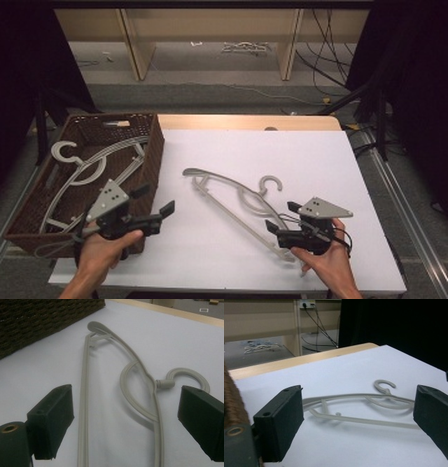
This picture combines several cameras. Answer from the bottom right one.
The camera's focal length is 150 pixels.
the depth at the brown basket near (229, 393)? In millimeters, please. About 206 millimeters.
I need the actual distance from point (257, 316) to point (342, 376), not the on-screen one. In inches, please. I get 51.1 inches.
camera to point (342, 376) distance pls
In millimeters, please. About 462 millimeters.
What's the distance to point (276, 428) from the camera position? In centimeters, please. Approximately 7.0 centimeters.
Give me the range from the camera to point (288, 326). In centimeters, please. 157.5 centimeters, roughly.
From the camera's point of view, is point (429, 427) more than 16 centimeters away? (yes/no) No
